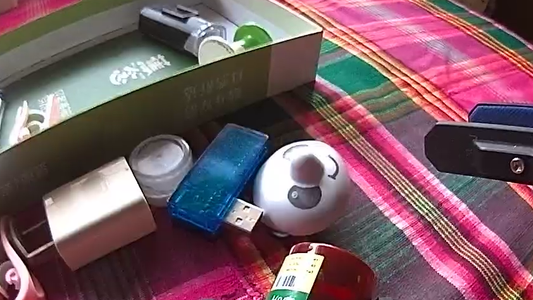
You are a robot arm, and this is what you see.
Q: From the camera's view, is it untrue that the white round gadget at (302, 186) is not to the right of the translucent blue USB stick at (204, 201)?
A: yes
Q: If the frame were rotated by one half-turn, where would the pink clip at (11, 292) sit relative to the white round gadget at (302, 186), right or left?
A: right
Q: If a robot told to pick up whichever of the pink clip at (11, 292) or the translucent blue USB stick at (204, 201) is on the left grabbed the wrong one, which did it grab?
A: the translucent blue USB stick
